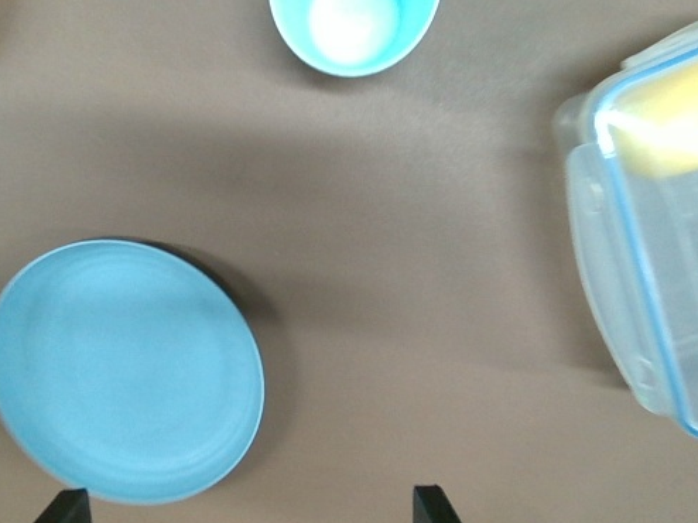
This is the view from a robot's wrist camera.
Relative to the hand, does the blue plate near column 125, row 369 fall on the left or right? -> left
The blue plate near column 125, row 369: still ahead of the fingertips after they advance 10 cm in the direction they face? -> yes
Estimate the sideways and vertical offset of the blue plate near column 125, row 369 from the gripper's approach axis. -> 10.6 cm left; 2.1 cm down
